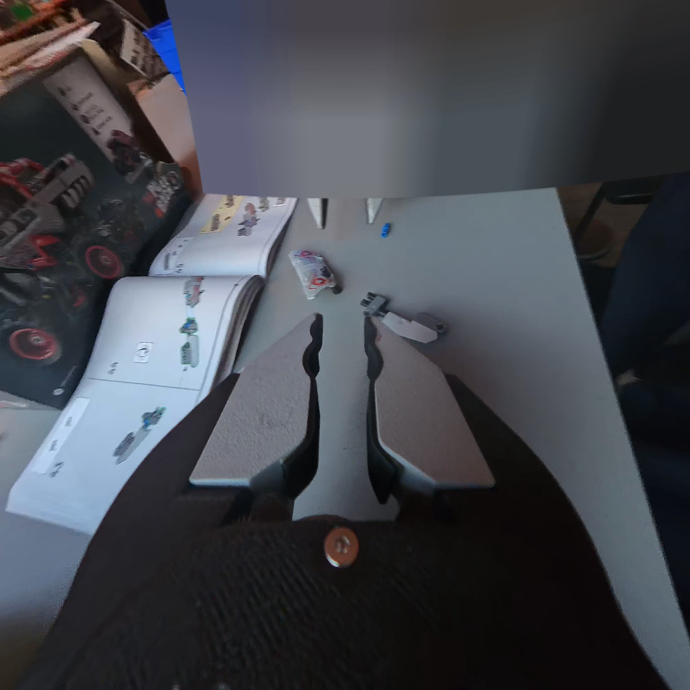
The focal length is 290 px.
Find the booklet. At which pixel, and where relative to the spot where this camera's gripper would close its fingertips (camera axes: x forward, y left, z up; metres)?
[187, 336], offset (0.060, 0.116, -0.009)

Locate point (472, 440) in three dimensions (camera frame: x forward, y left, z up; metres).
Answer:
(0.073, -0.032, -0.024)

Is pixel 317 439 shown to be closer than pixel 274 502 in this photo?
No

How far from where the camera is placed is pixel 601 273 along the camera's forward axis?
0.299m

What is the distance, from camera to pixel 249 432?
0.075 meters

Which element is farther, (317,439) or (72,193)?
(72,193)

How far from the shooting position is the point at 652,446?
167mm

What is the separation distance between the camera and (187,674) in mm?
38

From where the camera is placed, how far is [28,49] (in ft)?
1.152

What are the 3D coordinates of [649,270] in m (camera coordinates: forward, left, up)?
(0.207, -0.218, 0.053)

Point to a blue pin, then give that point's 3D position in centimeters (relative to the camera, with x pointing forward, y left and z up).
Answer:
(385, 229), at (24.9, -3.5, 9.9)

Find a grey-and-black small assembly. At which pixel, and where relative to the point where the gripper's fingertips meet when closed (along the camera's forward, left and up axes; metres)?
(403, 321), offset (0.043, -0.040, 0.001)

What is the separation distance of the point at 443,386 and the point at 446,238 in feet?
0.605

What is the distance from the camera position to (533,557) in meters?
0.052

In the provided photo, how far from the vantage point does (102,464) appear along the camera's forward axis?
0.621ft

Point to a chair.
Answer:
(633, 191)

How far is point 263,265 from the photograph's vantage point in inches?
9.89

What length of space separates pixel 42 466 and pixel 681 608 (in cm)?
38.6

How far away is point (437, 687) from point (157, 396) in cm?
21.9

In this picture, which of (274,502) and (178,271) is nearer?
(274,502)

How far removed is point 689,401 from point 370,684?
0.762 ft

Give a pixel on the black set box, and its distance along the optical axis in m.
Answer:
(56, 261), 0.217 m
